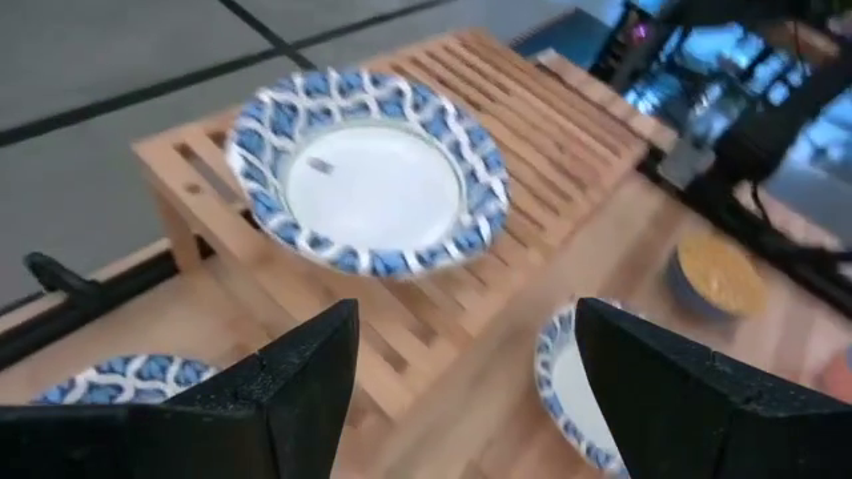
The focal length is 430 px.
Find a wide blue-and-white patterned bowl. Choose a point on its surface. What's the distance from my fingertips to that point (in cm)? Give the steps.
Where the fingertips would meet: pixel (469, 319), depth ≈ 11.0 cm
Wide blue-and-white patterned bowl: pixel (329, 115), depth ≈ 31.1 cm
Ahead = object depth - fingertip depth = 31.1 - 11.0 = 20.1 cm
Right of the fingertips ≈ -8.3 cm
Down from the fingertips ≈ -11.2 cm
Straight-line distance = √(ahead² + right² + down²) = √(20.1² + (-8.3)² + (-11.2)²) = 24.5 cm
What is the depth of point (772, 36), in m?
1.559
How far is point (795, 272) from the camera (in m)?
0.655
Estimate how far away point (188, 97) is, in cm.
176.2
